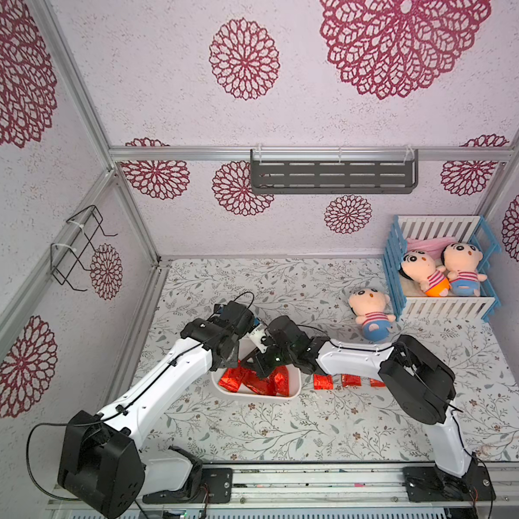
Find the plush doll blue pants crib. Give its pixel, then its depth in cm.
(463, 260), 101.7 cm
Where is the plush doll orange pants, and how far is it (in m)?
(419, 265), 1.035 m
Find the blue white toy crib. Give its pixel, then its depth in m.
(436, 267), 1.046 m
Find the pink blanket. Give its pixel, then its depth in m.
(436, 247), 1.122 m
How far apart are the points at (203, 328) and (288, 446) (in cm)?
43.2
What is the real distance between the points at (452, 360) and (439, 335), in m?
0.090
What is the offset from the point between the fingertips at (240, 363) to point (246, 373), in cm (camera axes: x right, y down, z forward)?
1.9, 2.4, -1.4
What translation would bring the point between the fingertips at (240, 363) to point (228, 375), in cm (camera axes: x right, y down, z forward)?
-2.7, 2.5, -3.1
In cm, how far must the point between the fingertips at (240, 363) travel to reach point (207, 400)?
14.2
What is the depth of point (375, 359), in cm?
56.8
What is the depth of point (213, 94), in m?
0.844
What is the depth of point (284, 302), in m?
1.112
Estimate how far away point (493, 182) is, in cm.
103.3
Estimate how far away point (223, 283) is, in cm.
115.9
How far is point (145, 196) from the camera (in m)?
1.073
